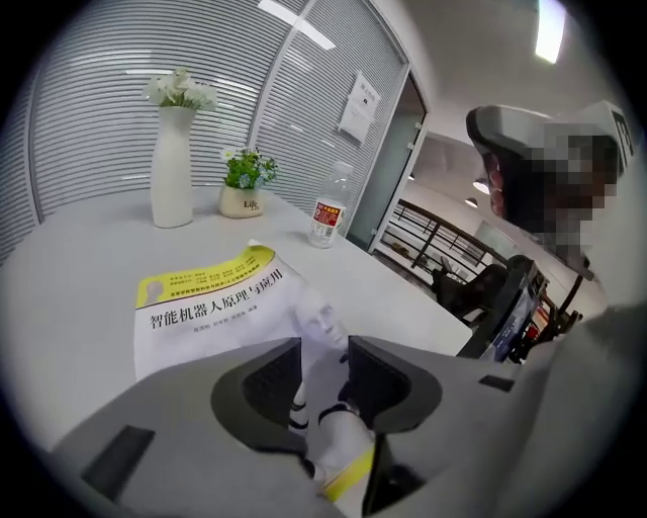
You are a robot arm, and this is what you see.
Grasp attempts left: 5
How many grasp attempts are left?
There are 5 grasp attempts left.
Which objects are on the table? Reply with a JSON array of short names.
["vase with flowers", "small potted plant", "plastic bottle", "printed book or booklet"]
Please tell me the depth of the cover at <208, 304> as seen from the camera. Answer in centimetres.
approximately 13.8 cm
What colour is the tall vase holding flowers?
White
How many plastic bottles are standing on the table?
There is one plastic bottle on the table.
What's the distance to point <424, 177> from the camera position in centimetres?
approximately 313.4 cm
